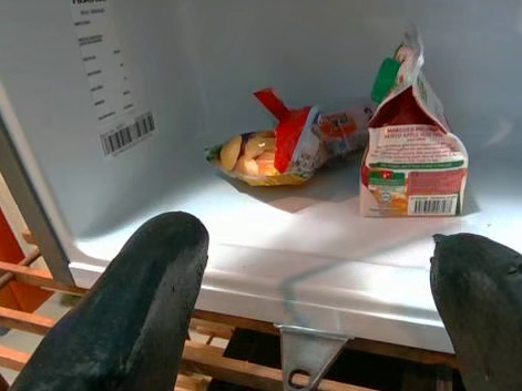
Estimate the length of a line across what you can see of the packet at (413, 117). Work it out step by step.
Physical size ≈ 12.2 cm
Endpoints: (413, 30), (413, 215)
Apparent size = 215 - 30 = 185 px
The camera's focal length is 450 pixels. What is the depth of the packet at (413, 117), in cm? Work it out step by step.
Distance = focal length × physical size / apparent size = 450 × 12.2 / 185 = 29.7 cm
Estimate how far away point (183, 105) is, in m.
0.42
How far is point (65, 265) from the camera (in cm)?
33.2
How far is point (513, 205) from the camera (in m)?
0.32
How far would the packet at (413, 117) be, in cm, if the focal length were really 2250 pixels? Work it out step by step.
Distance = focal length × physical size / apparent size = 2250 × 12.2 / 185 = 148.4 cm
